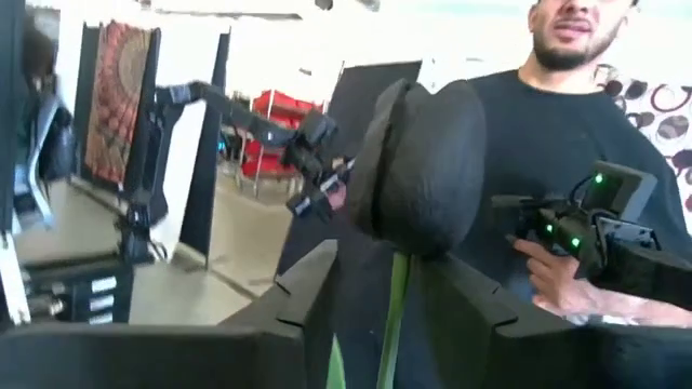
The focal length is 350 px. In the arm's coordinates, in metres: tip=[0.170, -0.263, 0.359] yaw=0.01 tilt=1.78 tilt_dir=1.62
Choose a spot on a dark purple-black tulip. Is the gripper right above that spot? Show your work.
Dark purple-black tulip: pixel (416, 172)
Where the gripper would land: (380, 258)
Error right in the picture ≈ 0.003 m
Error up in the picture ≈ -0.009 m (measured in the arm's xy plane; from this camera angle, the point appears above the landing spot)
Picture right, in the arm's axes = (cos(yaw), sin(yaw)) = (cos(0.01), sin(0.01)) = (1.000, 0.010)
Picture up, in the arm's axes = (-sin(yaw), cos(yaw)) = (-0.010, 1.000)
Move = error right × picture right + error up × picture up = 0.003 × (1.000, 0.010) + (-0.009) × (-0.010, 1.000) = (0.003, -0.009) m
Target = tip + move = (0.170, -0.263) + (0.003, -0.009) = (0.173, -0.272) m
Length of the move = √(0.003² + (-0.009)²) = 0.009 m
Lined up (within 0.02 m)? 0.009 < 0.02, so yes
